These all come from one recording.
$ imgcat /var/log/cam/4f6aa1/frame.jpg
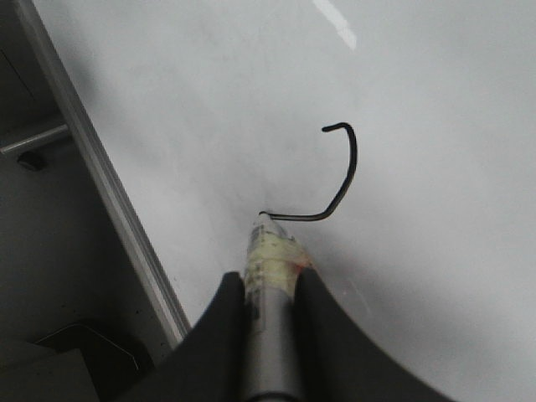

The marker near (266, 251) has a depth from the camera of 120 millimeters.
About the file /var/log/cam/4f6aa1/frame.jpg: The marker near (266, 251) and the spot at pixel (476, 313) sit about 87 millimeters from each other.
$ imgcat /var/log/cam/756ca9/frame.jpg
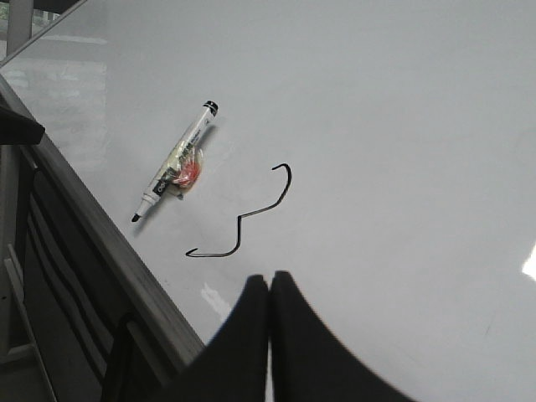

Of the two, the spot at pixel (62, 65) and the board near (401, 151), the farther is the spot at pixel (62, 65).
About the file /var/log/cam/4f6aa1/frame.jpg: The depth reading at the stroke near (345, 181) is 176 millimeters.
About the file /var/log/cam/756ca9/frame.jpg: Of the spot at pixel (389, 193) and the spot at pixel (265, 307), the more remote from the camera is the spot at pixel (389, 193).
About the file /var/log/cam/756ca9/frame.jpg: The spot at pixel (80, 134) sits 525 millimeters from the camera.
